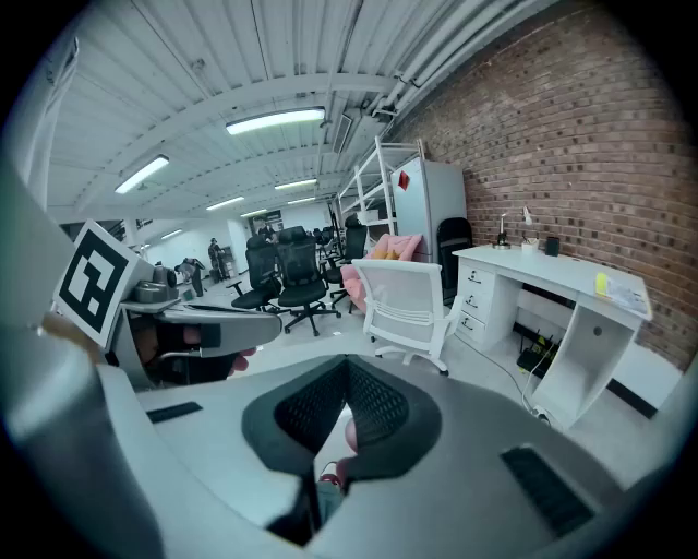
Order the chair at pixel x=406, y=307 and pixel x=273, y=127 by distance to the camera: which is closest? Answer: the chair at pixel x=406, y=307
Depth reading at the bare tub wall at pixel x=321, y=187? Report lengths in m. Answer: I'd need a view that shows the bare tub wall, and this one doesn't.
